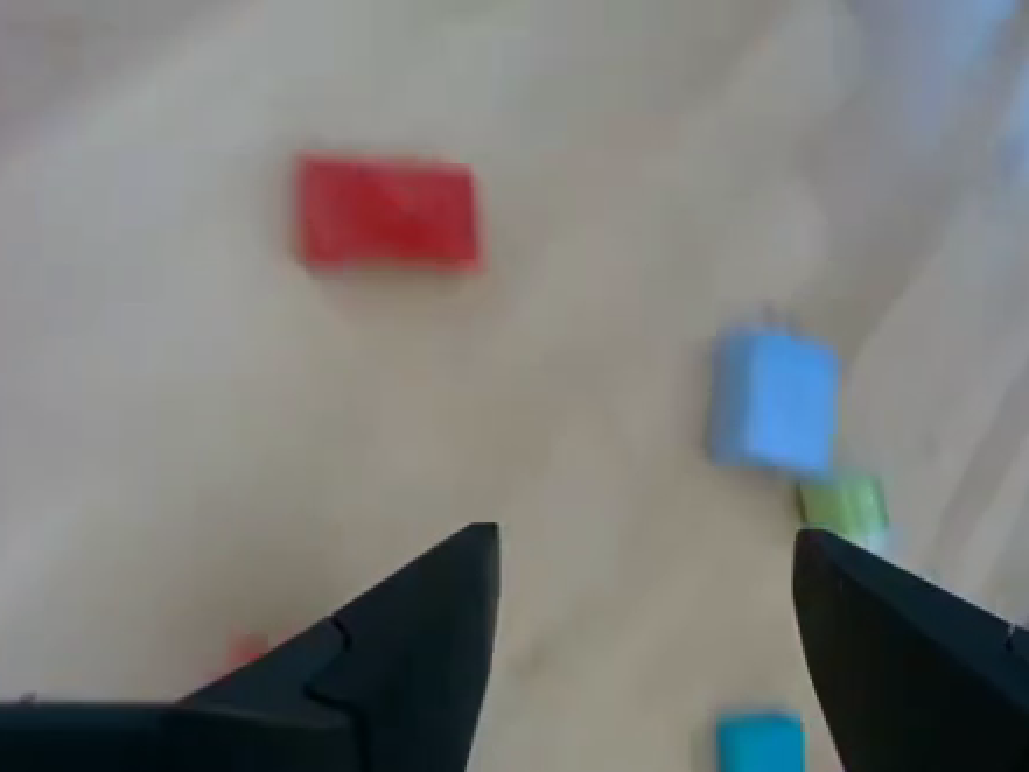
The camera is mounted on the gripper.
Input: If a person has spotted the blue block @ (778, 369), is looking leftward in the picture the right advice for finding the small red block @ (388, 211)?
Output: yes
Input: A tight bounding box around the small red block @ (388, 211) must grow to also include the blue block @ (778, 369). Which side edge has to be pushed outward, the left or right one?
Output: right
